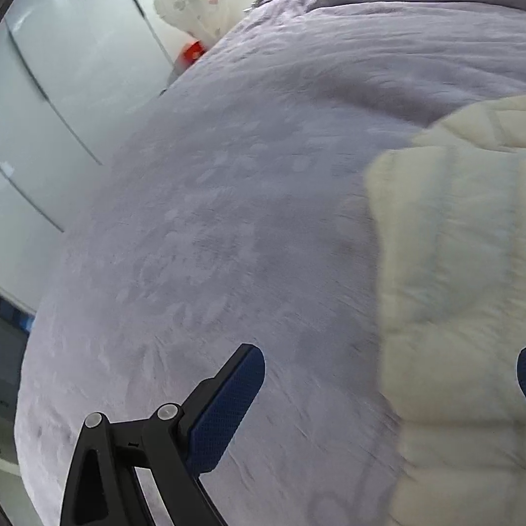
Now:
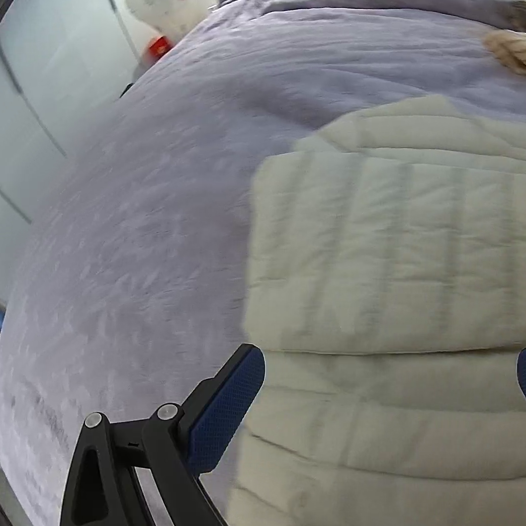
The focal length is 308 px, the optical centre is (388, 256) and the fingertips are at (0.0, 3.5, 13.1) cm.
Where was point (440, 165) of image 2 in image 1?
out of view
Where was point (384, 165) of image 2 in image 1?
out of view
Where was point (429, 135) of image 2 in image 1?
out of view
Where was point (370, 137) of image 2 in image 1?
[510, 134]
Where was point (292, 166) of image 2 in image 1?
[432, 164]
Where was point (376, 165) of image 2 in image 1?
out of view
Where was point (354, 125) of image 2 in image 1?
[487, 119]
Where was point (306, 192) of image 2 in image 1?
[463, 200]
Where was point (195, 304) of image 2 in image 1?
[292, 353]
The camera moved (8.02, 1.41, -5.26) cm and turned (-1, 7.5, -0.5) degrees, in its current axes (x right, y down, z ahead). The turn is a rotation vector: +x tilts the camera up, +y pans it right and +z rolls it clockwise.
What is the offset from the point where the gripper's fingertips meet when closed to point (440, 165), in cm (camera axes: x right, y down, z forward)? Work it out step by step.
Same point in image 1: out of view, so can't triangulate
Depth by eye ≈ 23.7 cm
Right of the camera ≈ 4.2 cm
Down from the camera ≈ -7.3 cm
From the fingertips = (right, down, depth) - fingertips = (4.2, -7.3, 23.7) - (0.0, 3.5, 13.1) = (4.2, -10.8, 10.6) cm
Between the fingers? no
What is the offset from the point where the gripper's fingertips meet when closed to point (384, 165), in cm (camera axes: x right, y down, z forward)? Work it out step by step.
Same point in image 1: out of view, so can't triangulate
Depth by eye ≈ 23.6 cm
Right of the camera ≈ -0.3 cm
Down from the camera ≈ -7.2 cm
From the fingertips = (right, down, depth) - fingertips = (-0.3, -7.2, 23.6) - (0.0, 3.5, 13.1) = (-0.3, -10.7, 10.5) cm
Between the fingers? no
